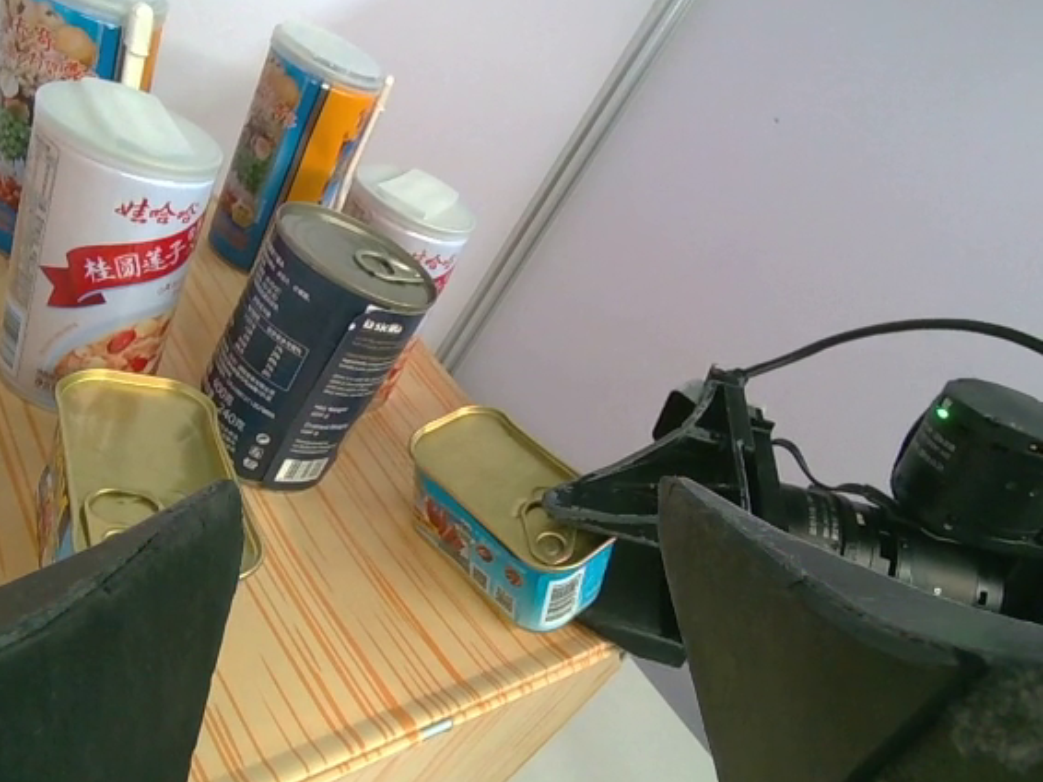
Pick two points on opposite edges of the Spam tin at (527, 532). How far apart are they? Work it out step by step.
Physical size: about 10.9 cm
Edges: (421, 426), (593, 598)
Size in pixels = sqrt((593 - 421)^2 + (598 - 426)^2) = 243 px
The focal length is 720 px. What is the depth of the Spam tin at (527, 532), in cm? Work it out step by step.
Distance from the camera = focal length * physical size / size in pixels = 720 * 10.9 / 243 = 32.3 cm
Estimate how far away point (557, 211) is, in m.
0.966
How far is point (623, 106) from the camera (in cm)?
89.4
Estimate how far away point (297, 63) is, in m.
0.395
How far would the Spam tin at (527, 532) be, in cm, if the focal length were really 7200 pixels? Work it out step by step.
Distance from the camera = focal length * physical size / size in pixels = 7200 * 10.9 / 243 = 323.0 cm
